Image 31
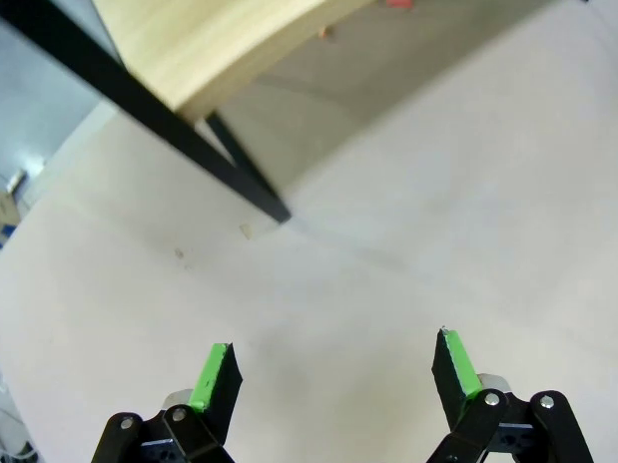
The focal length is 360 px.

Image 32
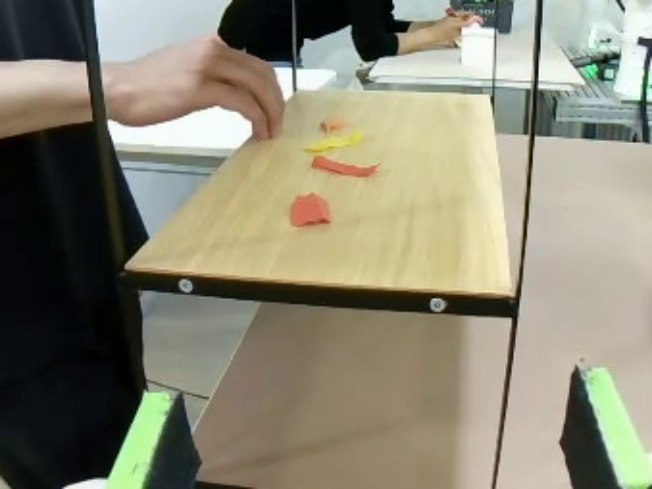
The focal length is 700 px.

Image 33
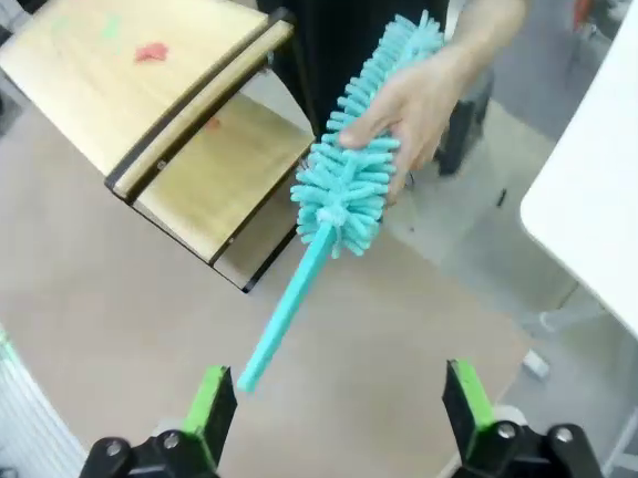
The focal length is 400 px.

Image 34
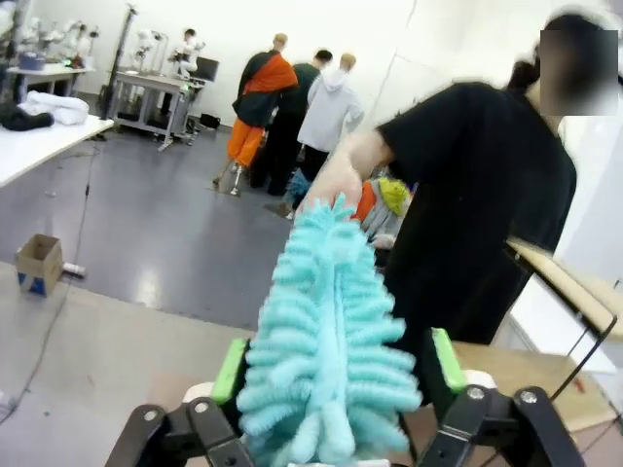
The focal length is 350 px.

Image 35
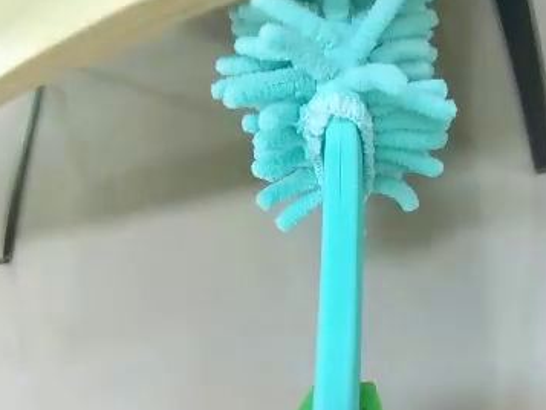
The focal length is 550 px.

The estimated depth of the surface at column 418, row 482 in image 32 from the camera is 427 millimeters.
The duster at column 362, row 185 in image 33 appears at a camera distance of 316 millimeters.
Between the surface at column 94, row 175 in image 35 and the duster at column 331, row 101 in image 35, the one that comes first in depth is the duster at column 331, row 101 in image 35.
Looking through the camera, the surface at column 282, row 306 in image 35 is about 285 millimeters away.
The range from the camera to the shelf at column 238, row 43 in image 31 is 113 millimeters.
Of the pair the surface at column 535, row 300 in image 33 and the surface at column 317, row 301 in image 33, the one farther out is the surface at column 535, row 300 in image 33.
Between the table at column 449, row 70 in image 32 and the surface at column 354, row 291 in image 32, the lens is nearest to the surface at column 354, row 291 in image 32.
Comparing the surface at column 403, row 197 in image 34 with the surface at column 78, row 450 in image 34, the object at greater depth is the surface at column 403, row 197 in image 34.
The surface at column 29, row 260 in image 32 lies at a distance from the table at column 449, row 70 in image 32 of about 1594 millimeters.
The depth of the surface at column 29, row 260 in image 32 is 535 millimeters.
